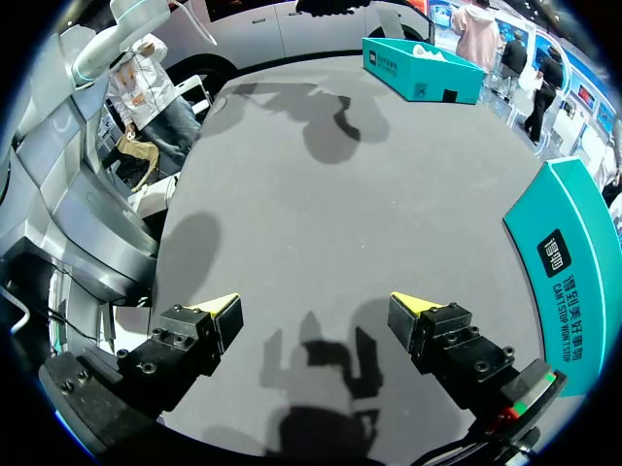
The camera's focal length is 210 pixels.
I'd like the distance from the camera to the spot at (356,155).
(1) 35.4 cm
(2) 59.4 cm
Answer: 1
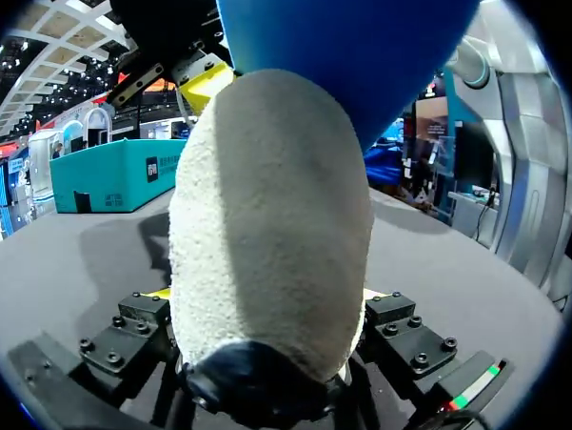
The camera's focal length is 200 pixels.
I'd like the distance from the camera to the spot at (142,115).
(1) 387.2 cm
(2) 719.0 cm
(3) 208.6 cm
(4) 1335.0 cm
Answer: 1
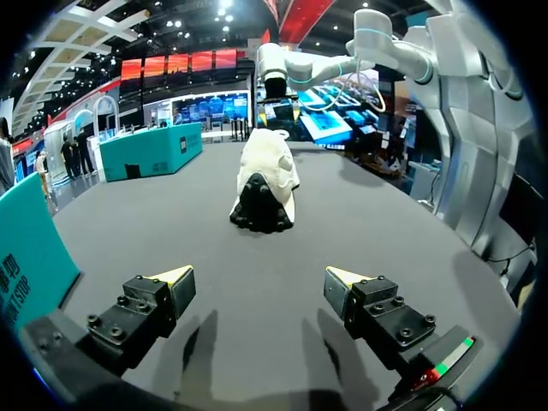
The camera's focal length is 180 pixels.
I'd like the distance from the camera to the spot at (222,75).
(1) 664.2 cm
(2) 1065.5 cm
(3) 414.1 cm
Answer: 3
